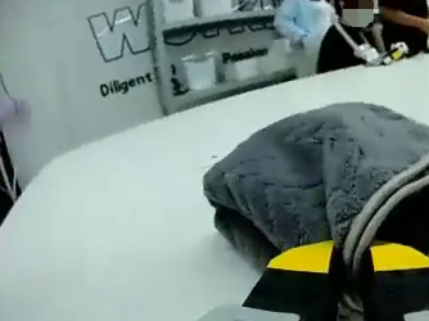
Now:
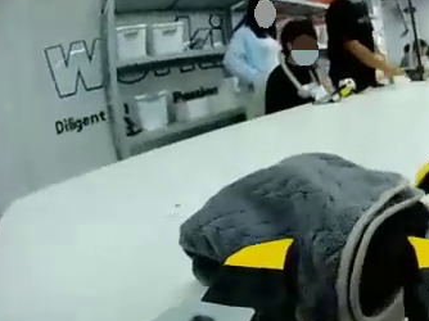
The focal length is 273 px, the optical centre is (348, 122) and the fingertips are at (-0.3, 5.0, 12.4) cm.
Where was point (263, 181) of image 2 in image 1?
[297, 126]
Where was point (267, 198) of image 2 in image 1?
[300, 144]
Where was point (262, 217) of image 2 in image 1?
[293, 165]
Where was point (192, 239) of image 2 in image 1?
[213, 188]
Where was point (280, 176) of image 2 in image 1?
[316, 121]
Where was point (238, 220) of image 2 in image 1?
[265, 167]
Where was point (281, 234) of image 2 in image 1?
[313, 185]
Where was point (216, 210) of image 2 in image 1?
[242, 156]
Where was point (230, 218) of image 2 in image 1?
[255, 165]
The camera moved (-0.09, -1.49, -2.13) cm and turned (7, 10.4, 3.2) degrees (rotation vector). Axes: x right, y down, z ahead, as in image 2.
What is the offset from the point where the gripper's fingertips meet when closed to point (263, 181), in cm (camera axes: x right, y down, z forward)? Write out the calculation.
In image 1: (297, 126)
Lens distortion: too large to triangulate
Estimated depth ≈ 19.1 cm
Right of the camera ≈ -6.2 cm
Down from the camera ≈ 4.4 cm
Offset = (right, down, depth) - fingertips = (-6.2, 4.4, 19.1) - (-0.3, 5.0, 12.4) = (-5.9, -0.6, 6.7) cm
Would the fingertips close on that exact spot? no
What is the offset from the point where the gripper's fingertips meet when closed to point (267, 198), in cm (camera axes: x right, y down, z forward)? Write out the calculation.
In image 1: (300, 144)
Lens distortion: too large to triangulate
Estimated depth ≈ 17.4 cm
Right of the camera ≈ -5.4 cm
Down from the camera ≈ 5.1 cm
Offset = (right, down, depth) - fingertips = (-5.4, 5.1, 17.4) - (-0.3, 5.0, 12.4) = (-5.1, 0.1, 5.0) cm
Would the fingertips close on that exact spot? no
